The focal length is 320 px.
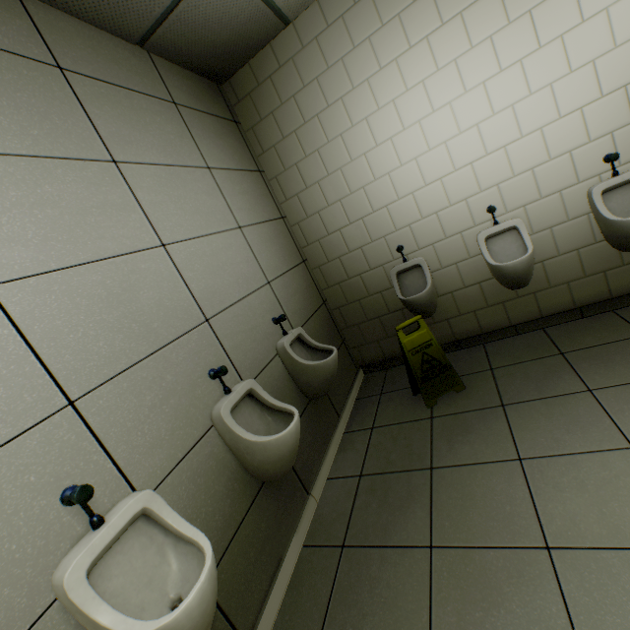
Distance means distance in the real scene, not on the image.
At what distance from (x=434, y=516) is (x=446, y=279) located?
6.62 feet

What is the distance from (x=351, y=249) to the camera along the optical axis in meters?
3.19

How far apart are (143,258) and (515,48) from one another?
9.57ft

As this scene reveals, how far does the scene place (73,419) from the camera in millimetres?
1165

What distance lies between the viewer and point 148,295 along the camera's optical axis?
1.60m

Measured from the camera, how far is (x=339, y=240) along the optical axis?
3.20 meters

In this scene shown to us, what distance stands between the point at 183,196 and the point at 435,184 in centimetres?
206

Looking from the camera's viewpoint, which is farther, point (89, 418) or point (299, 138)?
point (299, 138)

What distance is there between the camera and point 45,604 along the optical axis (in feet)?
3.14

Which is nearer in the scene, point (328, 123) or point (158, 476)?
point (158, 476)

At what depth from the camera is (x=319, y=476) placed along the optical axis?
229cm

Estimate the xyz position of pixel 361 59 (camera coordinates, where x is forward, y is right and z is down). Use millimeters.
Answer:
(2594, 385, -2103)

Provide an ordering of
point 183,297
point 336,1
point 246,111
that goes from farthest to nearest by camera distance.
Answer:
1. point 246,111
2. point 336,1
3. point 183,297

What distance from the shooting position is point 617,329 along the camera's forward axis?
240cm

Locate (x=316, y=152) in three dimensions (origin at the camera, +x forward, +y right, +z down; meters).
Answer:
(2.97, 0.01, -1.53)

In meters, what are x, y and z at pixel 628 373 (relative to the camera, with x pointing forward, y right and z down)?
(1.98, 1.97, 0.37)

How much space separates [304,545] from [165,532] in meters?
1.00

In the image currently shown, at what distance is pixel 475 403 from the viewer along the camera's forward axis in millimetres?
2369

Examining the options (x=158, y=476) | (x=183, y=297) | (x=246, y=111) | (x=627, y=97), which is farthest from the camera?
(x=246, y=111)

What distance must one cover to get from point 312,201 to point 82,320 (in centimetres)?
237

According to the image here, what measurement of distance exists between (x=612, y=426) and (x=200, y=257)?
2.56m

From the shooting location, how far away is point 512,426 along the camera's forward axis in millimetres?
2018

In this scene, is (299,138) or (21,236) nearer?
(21,236)
